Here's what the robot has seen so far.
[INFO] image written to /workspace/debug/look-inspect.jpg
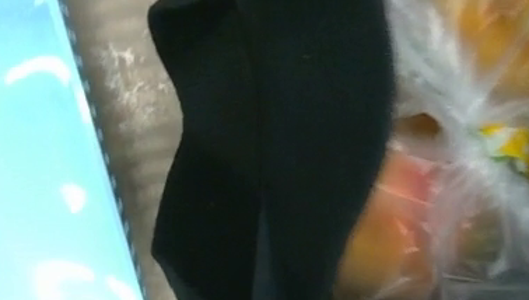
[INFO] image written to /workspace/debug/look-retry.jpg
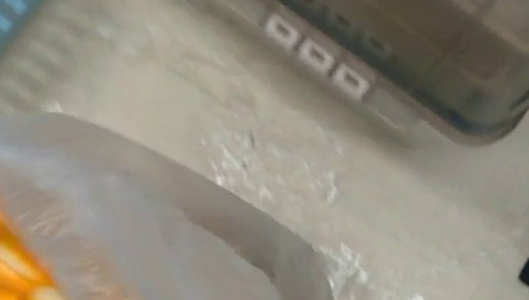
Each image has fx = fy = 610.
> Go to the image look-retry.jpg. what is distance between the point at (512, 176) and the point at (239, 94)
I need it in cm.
18.6 cm
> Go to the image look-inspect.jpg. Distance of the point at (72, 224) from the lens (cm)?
40.5 cm
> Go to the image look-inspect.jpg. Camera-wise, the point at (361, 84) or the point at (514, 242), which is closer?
the point at (361, 84)
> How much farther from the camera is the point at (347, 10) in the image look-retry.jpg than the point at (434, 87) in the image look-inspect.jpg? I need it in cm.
3.5 cm
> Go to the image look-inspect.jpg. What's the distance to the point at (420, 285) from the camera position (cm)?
23.4 cm
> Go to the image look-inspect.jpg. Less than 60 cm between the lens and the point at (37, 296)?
yes
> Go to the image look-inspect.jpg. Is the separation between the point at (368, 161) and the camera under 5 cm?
no
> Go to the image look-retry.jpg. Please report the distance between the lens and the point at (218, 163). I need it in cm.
39.7 cm
